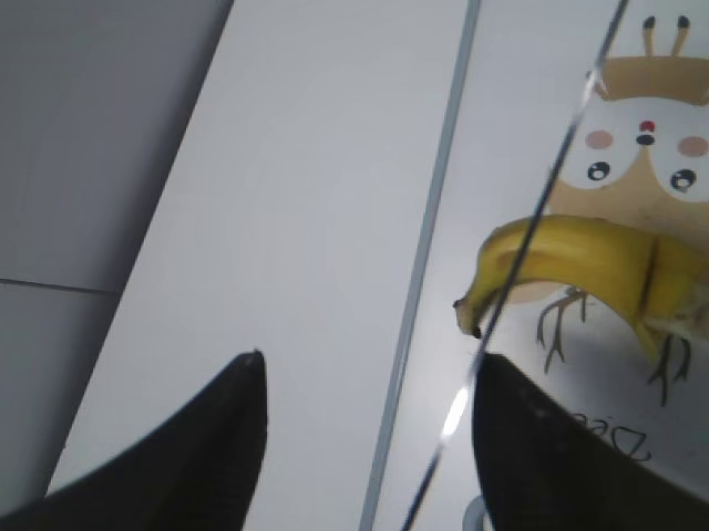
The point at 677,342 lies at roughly 26.6cm from the camera.
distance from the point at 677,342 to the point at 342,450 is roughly 19.8cm
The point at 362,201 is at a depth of 36.4cm.
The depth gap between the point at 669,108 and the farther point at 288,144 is 11.6cm.
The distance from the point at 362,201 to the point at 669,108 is 18.2cm.
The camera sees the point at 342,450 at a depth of 34.1cm.
